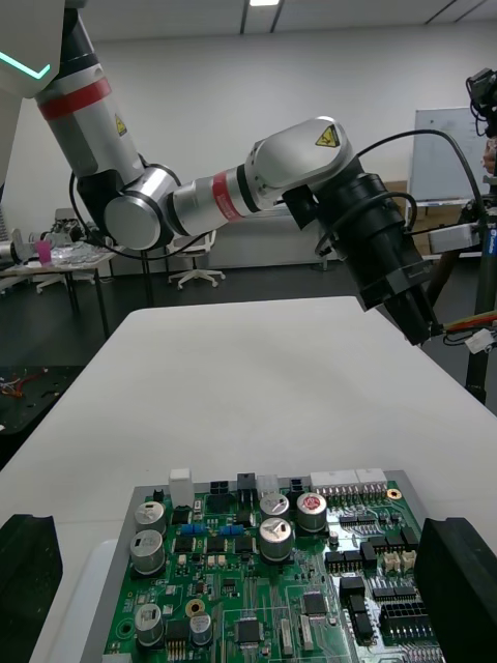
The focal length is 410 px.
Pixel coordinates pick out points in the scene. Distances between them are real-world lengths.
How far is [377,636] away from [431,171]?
187.59 inches

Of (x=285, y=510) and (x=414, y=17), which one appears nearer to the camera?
(x=285, y=510)

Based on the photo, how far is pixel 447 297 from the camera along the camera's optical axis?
11.875 ft

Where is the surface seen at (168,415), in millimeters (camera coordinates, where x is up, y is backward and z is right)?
(-134, -654, -120)

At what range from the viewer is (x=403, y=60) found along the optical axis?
4.352 meters

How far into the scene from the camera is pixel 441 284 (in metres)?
1.168

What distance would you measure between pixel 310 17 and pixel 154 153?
2.114 meters

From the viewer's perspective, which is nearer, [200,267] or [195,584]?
[195,584]

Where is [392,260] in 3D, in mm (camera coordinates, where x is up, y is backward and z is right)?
(80, -451, 167)

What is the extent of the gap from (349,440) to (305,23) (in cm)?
499.7

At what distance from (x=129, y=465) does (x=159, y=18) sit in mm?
4737

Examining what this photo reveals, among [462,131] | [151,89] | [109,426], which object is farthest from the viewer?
[151,89]

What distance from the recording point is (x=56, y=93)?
1.573 feet

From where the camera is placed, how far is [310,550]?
0.229 m

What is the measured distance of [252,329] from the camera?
1.033 m

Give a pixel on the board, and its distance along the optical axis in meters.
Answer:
(268,580), 0.213 meters

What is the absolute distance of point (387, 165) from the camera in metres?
4.597

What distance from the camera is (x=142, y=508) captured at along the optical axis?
245 millimetres
